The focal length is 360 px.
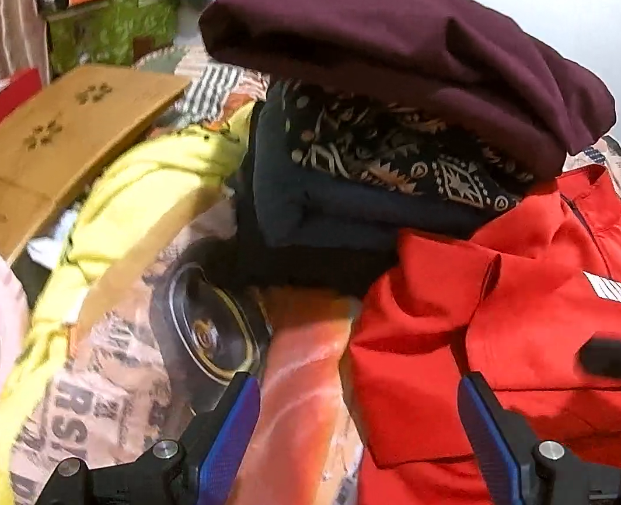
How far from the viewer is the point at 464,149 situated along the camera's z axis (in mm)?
224

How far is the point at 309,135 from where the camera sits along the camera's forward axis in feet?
0.690

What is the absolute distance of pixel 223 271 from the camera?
11.72 inches

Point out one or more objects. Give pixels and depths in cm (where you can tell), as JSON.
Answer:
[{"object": "red zip jacket", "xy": [534, 320], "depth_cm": 22.1}, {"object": "yellow garment", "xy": [125, 215], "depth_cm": 28.3}, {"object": "wooden board", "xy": [49, 145]}]

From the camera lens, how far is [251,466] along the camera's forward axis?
0.707 ft

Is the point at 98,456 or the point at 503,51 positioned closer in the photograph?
the point at 503,51

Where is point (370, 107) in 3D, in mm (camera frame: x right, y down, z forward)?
(34, -90, 205)

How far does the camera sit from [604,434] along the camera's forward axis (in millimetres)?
159

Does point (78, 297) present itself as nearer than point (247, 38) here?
No

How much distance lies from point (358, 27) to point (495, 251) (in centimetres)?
17.2

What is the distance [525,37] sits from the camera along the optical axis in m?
0.172

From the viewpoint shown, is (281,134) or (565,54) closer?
(281,134)

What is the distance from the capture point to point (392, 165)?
214mm

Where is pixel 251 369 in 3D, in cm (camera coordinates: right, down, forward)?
(-5.0, 9.4, 27.7)

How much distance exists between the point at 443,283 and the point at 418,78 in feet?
0.443

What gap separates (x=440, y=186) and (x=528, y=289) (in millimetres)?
103

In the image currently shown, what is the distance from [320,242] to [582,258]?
24.9 centimetres

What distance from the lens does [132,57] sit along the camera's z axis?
0.892 metres
